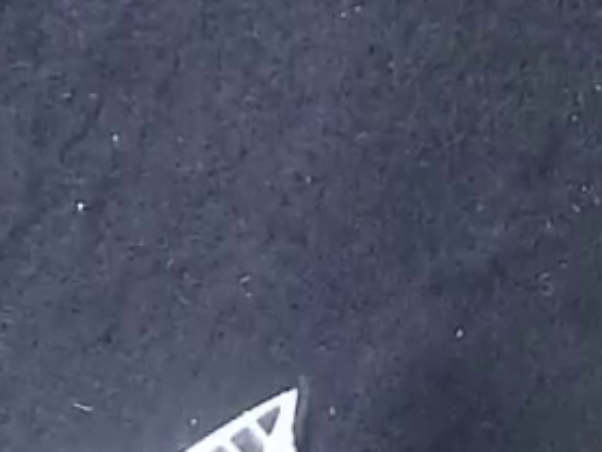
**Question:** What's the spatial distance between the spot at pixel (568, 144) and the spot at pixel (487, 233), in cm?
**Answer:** 2

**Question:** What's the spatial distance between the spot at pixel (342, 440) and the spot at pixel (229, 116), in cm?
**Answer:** 6

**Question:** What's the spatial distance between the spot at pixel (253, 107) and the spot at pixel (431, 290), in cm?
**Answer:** 4

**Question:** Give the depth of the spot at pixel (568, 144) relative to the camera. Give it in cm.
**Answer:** 17

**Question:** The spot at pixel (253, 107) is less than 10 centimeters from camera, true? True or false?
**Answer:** false

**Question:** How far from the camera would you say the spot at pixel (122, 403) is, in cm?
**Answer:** 16

